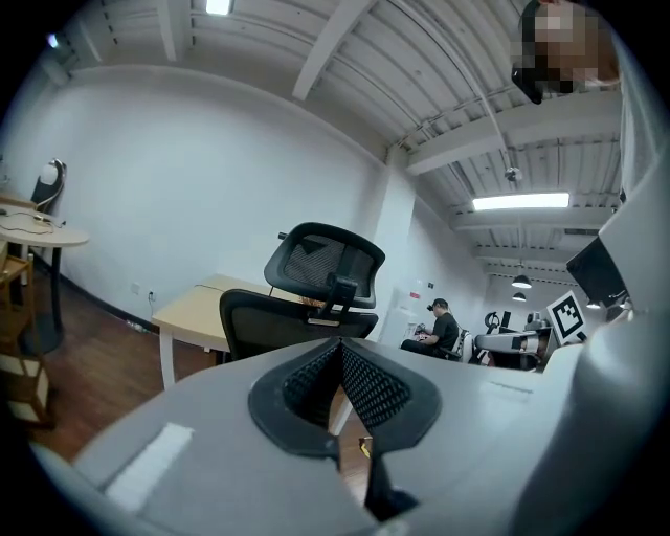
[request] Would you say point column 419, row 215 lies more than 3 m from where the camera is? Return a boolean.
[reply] false
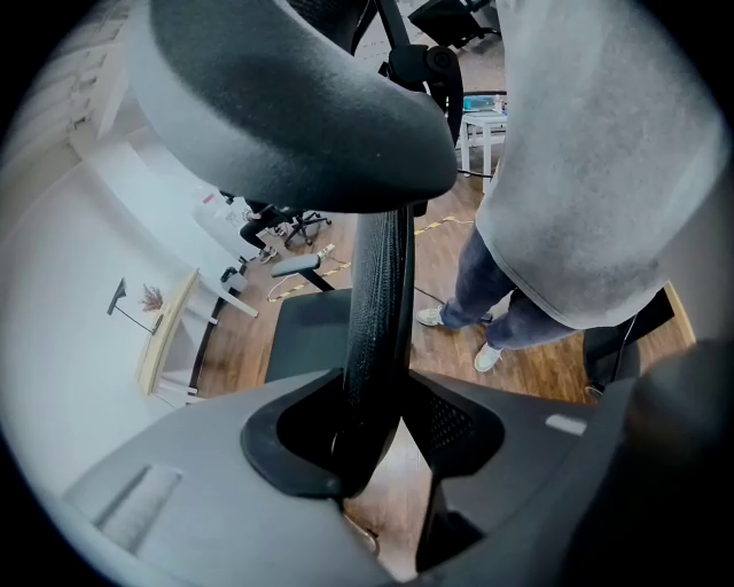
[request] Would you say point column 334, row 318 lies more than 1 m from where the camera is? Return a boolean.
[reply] false
